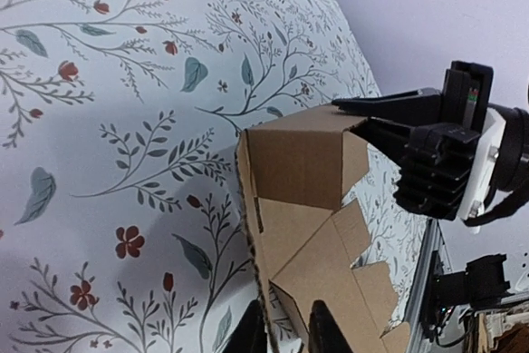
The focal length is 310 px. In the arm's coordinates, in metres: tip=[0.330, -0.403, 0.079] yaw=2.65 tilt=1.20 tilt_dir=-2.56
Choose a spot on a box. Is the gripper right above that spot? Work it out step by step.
Box: pixel (301, 160)
Going straight down, the gripper lands at: (166, 307)
Gap right in the picture ≈ 0.031 m
Gap up in the picture ≈ 0.077 m
Picture right, in the arm's axes = (cos(yaw), sin(yaw)) = (cos(2.65), sin(2.65)) = (-0.882, 0.472)
Picture up, in the arm's axes = (-sin(yaw), cos(yaw)) = (-0.472, -0.882)
Move = gap right × picture right + gap up × picture up = 0.031 × (-0.882, 0.472) + 0.077 × (-0.472, -0.882) = (-0.064, -0.053) m
Goal = tip + move = (0.330, -0.403) + (-0.064, -0.053) = (0.266, -0.456) m
Distance to move = √((-0.064)² + (-0.053)²) = 0.083 m
Lined up (within 0.02 m)? 0.083 ≥ 0.02, so no
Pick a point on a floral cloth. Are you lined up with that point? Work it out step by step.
Floral cloth: pixel (146, 50)
Going straight down, the gripper lands at: (166, 307)
Gap right in the picture ≈ -0.048 m
Gap up in the picture ≈ 0.143 m
Picture right, in the arm's axes = (cos(yaw), sin(yaw)) = (cos(2.65), sin(2.65)) = (-0.882, 0.472)
Picture up, in the arm's axes = (-sin(yaw), cos(yaw)) = (-0.472, -0.882)
Move = gap right × picture right + gap up × picture up = -0.048 × (-0.882, 0.472) + 0.143 × (-0.472, -0.882) = (-0.025, -0.149) m
Goal = tip + move = (0.330, -0.403) + (-0.025, -0.149) = (0.305, -0.552) m
Distance to move = √((-0.025)² + (-0.149)²) = 0.151 m
Lined up (within 0.02 m)? 0.151 ≥ 0.02, so no
